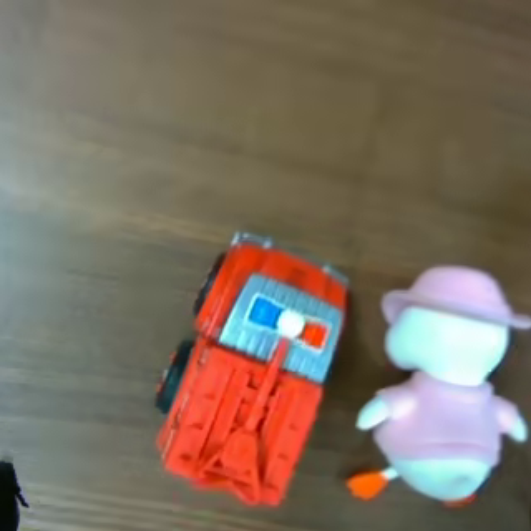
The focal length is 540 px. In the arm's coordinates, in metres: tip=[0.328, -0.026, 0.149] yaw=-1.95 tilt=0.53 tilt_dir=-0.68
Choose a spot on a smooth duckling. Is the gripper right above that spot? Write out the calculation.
Smooth duckling: pixel (440, 399)
Spot straight below the gripper: (229, 410)
Error right in the image ≈ 0.092 m
Error up in the image ≈ -0.001 m
Image right, in the arm's axes = (cos(yaw), sin(yaw)) = (cos(-1.95), sin(-1.95)) = (-0.370, -0.929)
Image up, in the arm's axes = (-sin(yaw), cos(yaw)) = (0.929, -0.370)
Move = error right × image right + error up × image up = 0.092 × (-0.370, -0.929) + (-0.001) × (0.929, -0.370) = (-0.035, -0.085) m
Goal = tip + move = (0.328, -0.026) + (-0.035, -0.085) = (0.293, -0.111) m
Distance to move = √((-0.035)² + (-0.085)²) = 0.092 m
Lined up (within 0.02 m)? 0.092 ≥ 0.02, so no
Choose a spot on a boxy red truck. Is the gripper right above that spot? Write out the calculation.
Boxy red truck: pixel (254, 394)
Spot straight below the gripper: (229, 410)
Error right in the image ≈ 0.009 m
Error up in the image ≈ 0.006 m
Image right, in the arm's axes = (cos(yaw), sin(yaw)) = (cos(-1.95), sin(-1.95)) = (-0.370, -0.929)
Image up, in the arm's axes = (-sin(yaw), cos(yaw)) = (0.929, -0.370)
Move = error right × image right + error up × image up = 0.009 × (-0.370, -0.929) + 0.006 × (0.929, -0.370) = (0.002, -0.011) m
Goal = tip + move = (0.328, -0.026) + (0.002, -0.011) = (0.330, -0.037) m
Distance to move = √(0.002² + (-0.011)²) = 0.011 m
Lined up (within 0.02 m)? 0.011 < 0.02, so yes
